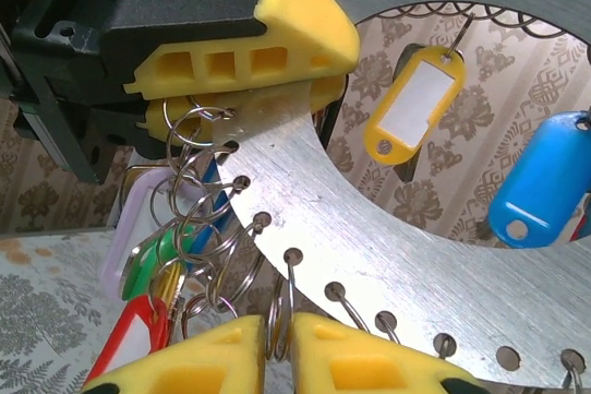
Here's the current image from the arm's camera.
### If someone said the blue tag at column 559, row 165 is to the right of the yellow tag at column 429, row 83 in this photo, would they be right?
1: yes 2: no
1

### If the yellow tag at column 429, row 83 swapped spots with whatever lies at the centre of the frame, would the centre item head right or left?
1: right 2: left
1

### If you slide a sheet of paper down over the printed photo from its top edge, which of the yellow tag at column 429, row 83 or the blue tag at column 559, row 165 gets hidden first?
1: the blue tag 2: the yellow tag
2

